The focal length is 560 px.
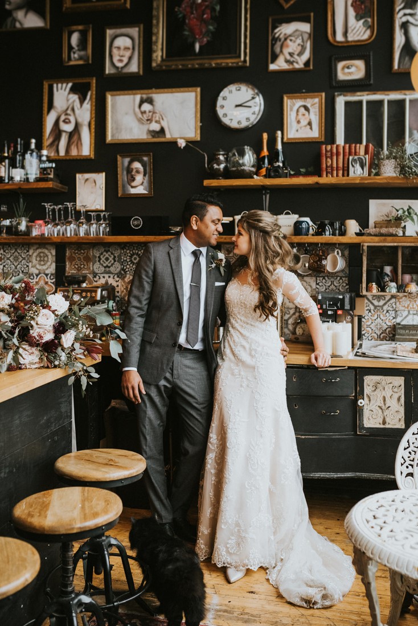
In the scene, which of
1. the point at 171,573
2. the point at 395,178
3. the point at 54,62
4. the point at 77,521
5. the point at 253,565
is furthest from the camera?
the point at 54,62

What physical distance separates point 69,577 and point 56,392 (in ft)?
2.73

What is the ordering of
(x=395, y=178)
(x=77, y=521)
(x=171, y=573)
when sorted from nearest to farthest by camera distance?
(x=77, y=521), (x=171, y=573), (x=395, y=178)

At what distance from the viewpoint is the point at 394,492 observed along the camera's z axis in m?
2.12

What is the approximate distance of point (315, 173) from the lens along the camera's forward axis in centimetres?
419

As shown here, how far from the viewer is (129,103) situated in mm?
4410

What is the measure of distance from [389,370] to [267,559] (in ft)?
4.36

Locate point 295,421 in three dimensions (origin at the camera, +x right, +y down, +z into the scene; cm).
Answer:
(54, 67, 345)

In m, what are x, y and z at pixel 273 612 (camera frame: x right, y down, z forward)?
(0.29, 1.33, 2.49)

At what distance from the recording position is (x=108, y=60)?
444 cm

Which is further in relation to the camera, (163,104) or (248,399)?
(163,104)

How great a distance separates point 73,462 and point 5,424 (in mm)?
304

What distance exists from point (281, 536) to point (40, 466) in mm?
1281

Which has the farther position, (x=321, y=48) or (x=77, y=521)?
(x=321, y=48)

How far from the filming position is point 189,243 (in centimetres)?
319

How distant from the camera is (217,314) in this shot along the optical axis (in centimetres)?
330

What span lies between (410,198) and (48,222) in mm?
2742

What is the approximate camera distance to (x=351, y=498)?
381 centimetres

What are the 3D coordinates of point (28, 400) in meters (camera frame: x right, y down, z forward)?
(-0.74, 0.36, 2.28)

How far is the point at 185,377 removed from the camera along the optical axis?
10.0 ft

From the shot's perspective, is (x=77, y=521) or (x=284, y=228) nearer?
(x=77, y=521)

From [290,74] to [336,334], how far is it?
2077 mm

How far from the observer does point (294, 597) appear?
8.36 ft
